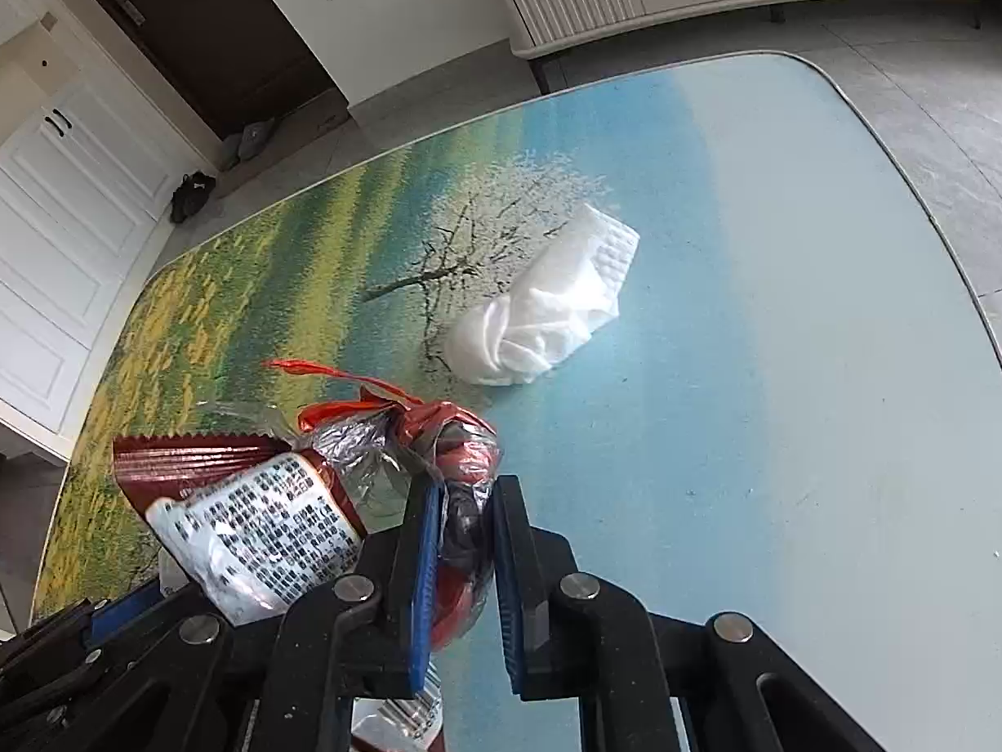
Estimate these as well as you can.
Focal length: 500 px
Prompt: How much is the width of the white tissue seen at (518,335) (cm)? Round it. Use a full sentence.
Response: Width-wise, the white tissue seen at (518,335) comes in at 3 centimetres.

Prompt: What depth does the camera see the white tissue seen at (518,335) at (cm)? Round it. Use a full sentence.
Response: From the viewpoint of this photo, the white tissue seen at (518,335) is 15 centimetres away.

